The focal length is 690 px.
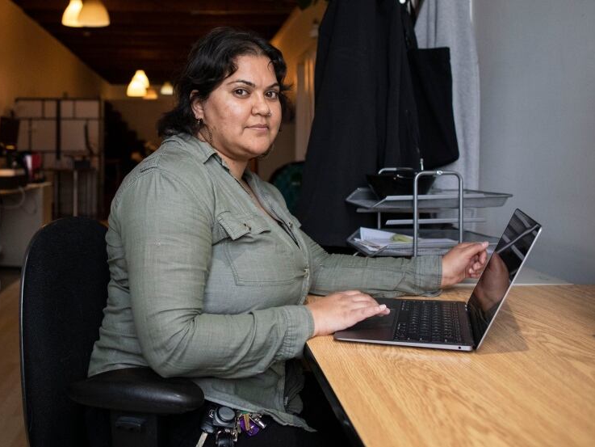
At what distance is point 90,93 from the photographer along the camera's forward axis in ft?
52.7

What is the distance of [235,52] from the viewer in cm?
143

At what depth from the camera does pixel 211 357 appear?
1.16 meters

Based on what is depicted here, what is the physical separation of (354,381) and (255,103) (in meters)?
0.68

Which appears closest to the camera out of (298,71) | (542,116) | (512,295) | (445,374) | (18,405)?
(445,374)

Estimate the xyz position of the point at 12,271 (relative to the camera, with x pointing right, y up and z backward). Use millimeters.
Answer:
(-2432, -407, -5881)

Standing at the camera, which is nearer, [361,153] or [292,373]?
[292,373]

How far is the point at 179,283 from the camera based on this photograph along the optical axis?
3.79 ft

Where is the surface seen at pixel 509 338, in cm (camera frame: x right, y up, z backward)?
(37, -20, -122)

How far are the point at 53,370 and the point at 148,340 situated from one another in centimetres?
18

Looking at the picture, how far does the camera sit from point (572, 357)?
3.61 ft

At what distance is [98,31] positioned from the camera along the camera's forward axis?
11.8m

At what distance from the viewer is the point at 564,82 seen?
1.91m

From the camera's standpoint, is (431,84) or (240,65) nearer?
(240,65)

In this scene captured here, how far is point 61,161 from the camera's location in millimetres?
10922

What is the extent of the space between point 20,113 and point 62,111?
712mm

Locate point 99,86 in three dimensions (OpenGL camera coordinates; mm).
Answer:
(-5002, 3471, -17433)

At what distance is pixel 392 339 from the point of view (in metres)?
1.19

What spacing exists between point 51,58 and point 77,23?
590 centimetres

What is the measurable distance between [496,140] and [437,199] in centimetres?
65

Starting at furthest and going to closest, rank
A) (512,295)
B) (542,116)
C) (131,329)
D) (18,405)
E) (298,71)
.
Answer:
(298,71)
(18,405)
(542,116)
(512,295)
(131,329)

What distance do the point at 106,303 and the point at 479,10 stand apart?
1805 mm

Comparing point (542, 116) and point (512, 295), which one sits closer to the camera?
point (512, 295)
